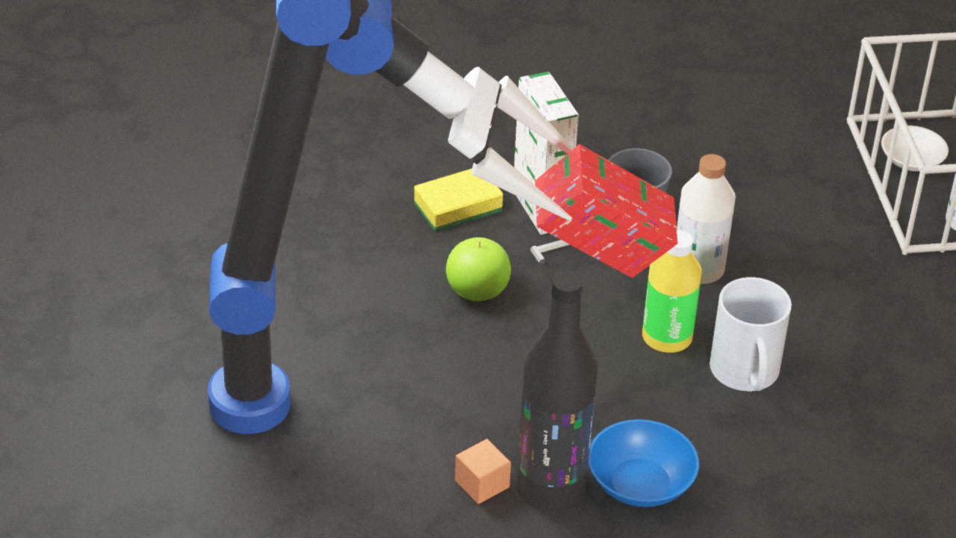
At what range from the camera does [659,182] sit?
2.564m

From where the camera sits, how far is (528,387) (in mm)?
2142

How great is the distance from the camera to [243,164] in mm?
2661

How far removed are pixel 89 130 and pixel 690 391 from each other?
2.858 feet

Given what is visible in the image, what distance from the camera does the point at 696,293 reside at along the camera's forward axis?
7.825 feet

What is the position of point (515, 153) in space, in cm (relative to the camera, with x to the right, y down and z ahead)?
(4.7, -14.3, 259.6)

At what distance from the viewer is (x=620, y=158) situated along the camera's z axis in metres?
2.555

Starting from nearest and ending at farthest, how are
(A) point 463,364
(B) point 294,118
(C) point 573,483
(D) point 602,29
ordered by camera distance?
(B) point 294,118
(C) point 573,483
(A) point 463,364
(D) point 602,29

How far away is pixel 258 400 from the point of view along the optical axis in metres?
2.303

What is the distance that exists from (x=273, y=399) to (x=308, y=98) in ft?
1.364

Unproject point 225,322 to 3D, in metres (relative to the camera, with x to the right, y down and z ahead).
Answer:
(-0.266, 0.056, 2.204)

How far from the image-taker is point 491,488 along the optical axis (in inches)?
88.35

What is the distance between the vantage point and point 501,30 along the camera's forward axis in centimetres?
289.7

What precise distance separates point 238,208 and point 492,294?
1.394 feet

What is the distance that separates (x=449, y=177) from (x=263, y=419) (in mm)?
464

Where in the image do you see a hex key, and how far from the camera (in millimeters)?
[547, 248], 2550 millimeters

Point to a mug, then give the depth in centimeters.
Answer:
(750, 333), 232.7 centimeters

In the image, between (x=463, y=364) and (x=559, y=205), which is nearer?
(x=559, y=205)

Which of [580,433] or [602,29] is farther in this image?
[602,29]
